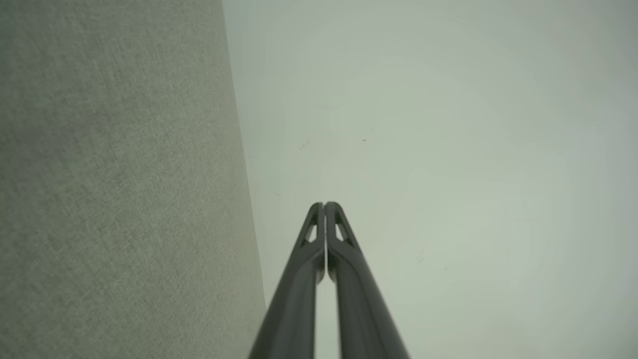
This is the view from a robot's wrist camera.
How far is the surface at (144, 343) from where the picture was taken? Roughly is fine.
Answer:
16 centimeters.
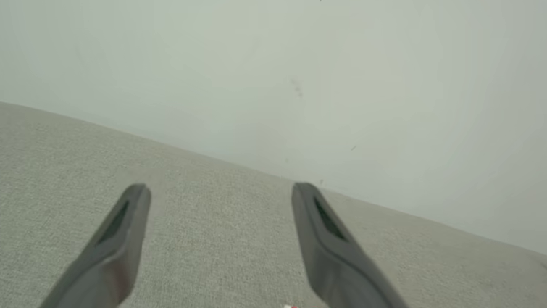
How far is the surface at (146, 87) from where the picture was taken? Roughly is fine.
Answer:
65 centimeters.
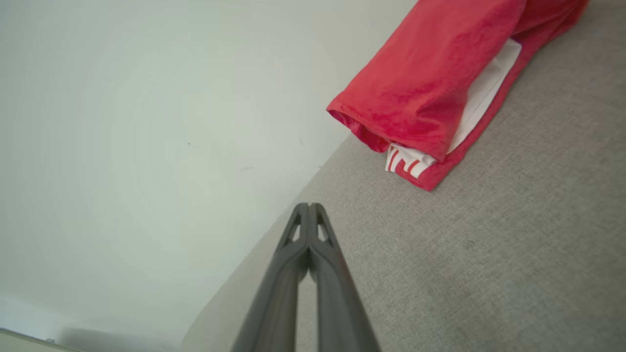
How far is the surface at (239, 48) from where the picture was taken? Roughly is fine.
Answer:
40 centimeters.
